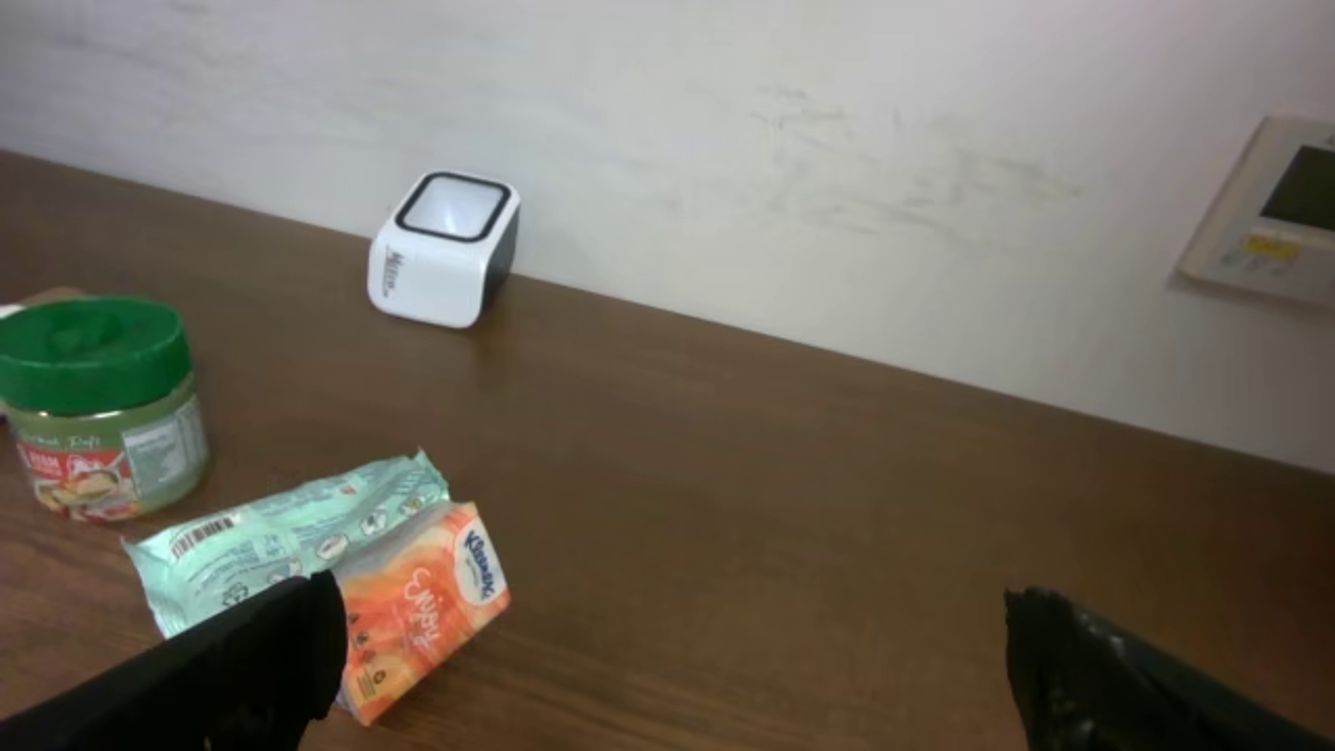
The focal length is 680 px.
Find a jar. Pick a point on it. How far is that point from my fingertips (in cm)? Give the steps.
Where the fingertips would meet: at (660, 622), depth ≈ 9.5 cm
Jar: at (99, 399), depth ≈ 27.6 cm
Forward = object depth − fingertip depth = 27.6 − 9.5 = 18.1 cm
Right of the fingertips ≈ -23.1 cm
Down from the fingertips ≈ -2.4 cm
Distance = √(forward² + right² + down²) = √(18.1² + (-23.1)² + (-2.4)²) = 29.4 cm
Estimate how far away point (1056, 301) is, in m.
0.580
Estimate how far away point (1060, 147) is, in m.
0.526
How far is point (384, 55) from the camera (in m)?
0.584
